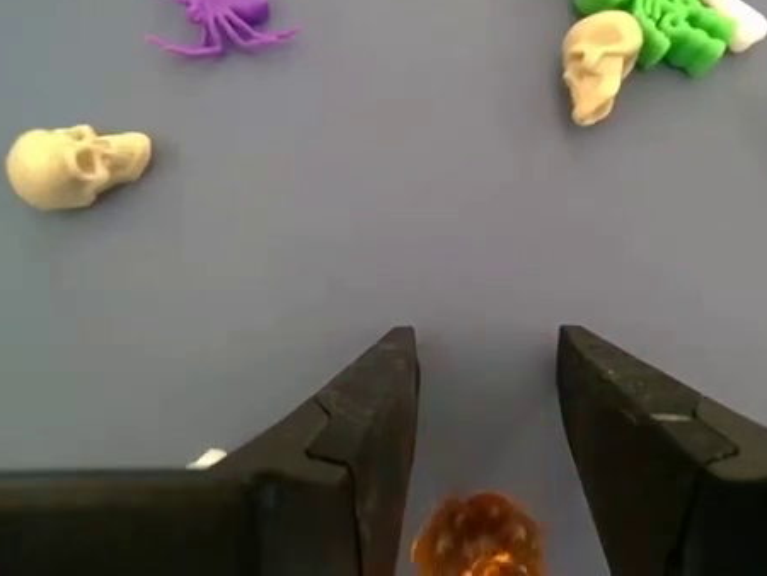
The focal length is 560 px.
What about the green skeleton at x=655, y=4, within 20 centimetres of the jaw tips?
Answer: Yes
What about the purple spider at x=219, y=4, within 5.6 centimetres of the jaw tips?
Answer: No
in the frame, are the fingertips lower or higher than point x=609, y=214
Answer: Lower
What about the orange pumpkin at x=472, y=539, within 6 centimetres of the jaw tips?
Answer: Yes
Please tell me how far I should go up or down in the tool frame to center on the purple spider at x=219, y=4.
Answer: Up 6.7 centimetres
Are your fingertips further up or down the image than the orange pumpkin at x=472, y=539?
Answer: Up
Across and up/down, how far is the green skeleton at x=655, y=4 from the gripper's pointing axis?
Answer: Right 3.8 centimetres, up 6.7 centimetres
